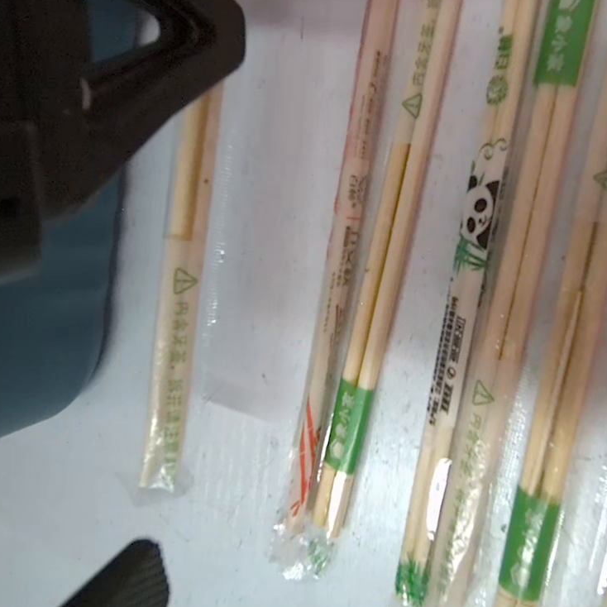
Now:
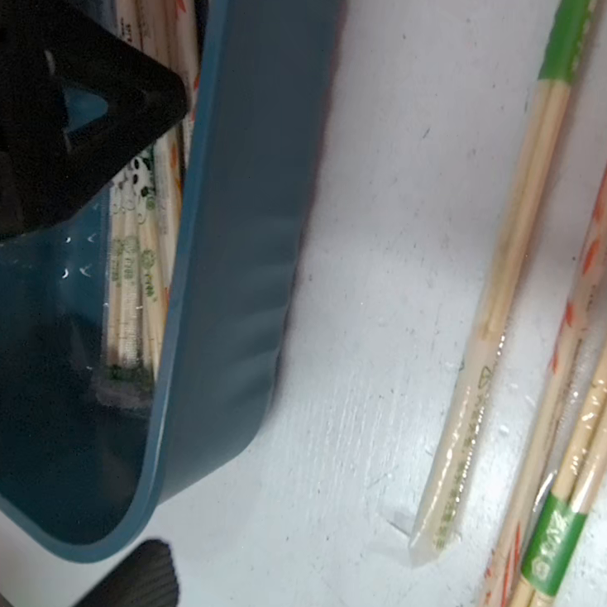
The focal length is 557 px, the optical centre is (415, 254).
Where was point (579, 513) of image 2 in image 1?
[367, 390]
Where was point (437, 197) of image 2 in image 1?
[229, 126]
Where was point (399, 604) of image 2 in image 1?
[225, 520]
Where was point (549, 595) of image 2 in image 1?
[349, 475]
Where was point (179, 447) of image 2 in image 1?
out of view
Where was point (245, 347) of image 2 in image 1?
[50, 281]
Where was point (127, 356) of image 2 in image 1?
out of view
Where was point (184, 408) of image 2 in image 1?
out of view
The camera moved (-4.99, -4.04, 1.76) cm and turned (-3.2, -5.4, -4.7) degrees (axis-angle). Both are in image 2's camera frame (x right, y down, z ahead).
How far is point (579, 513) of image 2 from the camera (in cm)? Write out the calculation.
Match in image 1: (367, 390)
Lens distortion: small, but non-square pixels can throw off triangulation
Depth by eye: about 16.0 cm
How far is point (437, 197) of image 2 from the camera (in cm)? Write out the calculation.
Match in image 1: (229, 126)
Lens distortion: small, but non-square pixels can throw off triangulation
Depth by eye: about 18.1 cm
